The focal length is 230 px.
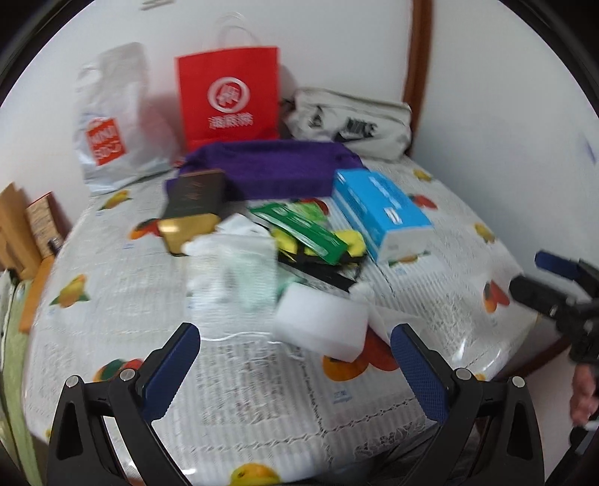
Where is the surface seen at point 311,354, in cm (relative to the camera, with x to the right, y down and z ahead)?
(1.4, 8.9, 20.2)

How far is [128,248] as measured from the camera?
0.28 meters

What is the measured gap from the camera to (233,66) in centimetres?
34.8

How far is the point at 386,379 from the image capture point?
18.4 centimetres

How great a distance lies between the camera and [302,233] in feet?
0.84

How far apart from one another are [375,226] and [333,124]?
0.36 m

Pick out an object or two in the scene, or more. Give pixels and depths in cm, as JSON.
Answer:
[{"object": "green packet", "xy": [303, 232], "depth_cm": 26.2}, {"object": "purple towel", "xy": [277, 168], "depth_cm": 45.0}, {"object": "white Nike pouch", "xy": [352, 123], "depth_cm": 48.8}, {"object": "white sponge block", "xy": [318, 322], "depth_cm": 19.1}, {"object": "blue tissue pack", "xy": [378, 213], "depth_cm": 27.0}, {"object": "red paper bag", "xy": [228, 97], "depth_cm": 40.1}]

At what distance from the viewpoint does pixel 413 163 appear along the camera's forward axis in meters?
0.58

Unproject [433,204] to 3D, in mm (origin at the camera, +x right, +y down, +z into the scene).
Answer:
(291, -117, 413)

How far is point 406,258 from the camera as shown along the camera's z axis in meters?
0.30

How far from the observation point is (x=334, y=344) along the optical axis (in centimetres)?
18.2

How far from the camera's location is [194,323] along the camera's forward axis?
0.21m

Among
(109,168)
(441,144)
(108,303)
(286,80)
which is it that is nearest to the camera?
(108,303)

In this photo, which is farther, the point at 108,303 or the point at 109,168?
the point at 109,168

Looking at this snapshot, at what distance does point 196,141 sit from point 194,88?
13.6 cm

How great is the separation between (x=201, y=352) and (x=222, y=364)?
0.02 m

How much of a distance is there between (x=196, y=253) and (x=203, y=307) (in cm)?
5.5

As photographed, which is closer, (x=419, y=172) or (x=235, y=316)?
(x=235, y=316)
